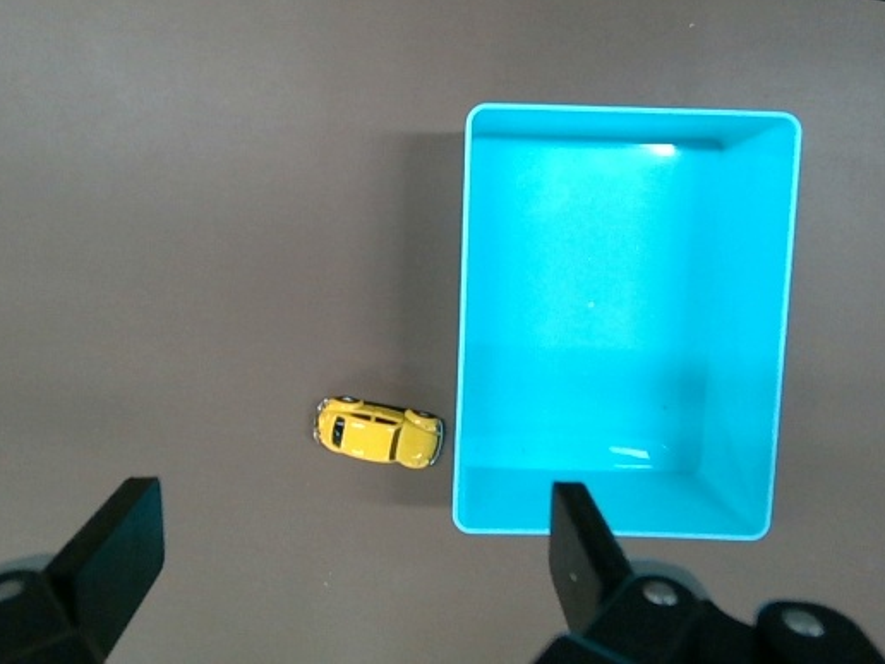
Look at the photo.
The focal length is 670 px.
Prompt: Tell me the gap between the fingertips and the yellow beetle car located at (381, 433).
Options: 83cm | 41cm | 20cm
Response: 41cm

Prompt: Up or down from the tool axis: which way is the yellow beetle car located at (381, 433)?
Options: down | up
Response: down

